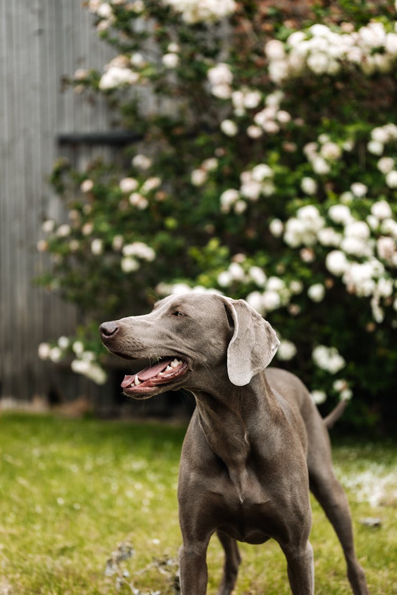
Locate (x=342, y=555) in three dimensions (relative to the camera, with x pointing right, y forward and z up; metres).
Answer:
(0.75, 3.92, -1.35)

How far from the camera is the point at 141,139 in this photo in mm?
7730

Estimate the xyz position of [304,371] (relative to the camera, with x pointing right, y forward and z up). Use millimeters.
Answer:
(938, 6641, -655)

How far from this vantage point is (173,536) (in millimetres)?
4188

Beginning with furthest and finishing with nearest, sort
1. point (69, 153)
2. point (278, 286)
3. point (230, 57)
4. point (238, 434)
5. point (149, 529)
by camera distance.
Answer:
point (69, 153) > point (230, 57) > point (278, 286) > point (149, 529) > point (238, 434)

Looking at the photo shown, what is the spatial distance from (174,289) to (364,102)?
240cm

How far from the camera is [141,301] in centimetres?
758

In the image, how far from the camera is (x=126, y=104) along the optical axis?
735cm

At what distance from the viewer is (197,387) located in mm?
2674

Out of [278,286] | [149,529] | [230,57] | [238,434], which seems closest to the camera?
[238,434]

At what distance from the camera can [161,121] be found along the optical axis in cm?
715

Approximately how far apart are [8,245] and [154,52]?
2606 mm

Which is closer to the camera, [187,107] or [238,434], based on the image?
[238,434]

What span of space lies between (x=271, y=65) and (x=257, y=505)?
165 inches

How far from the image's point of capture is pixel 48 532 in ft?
13.8

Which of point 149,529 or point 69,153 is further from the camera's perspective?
point 69,153

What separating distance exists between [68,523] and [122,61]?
161 inches

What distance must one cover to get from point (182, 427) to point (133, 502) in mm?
2618

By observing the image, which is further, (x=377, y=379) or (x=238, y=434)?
(x=377, y=379)

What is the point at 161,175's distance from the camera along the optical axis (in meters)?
7.15

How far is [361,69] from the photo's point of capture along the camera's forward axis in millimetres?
5859

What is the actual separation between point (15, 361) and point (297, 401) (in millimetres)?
5358

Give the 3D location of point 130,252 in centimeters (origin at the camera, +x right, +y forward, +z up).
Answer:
(-58, 636, 38)
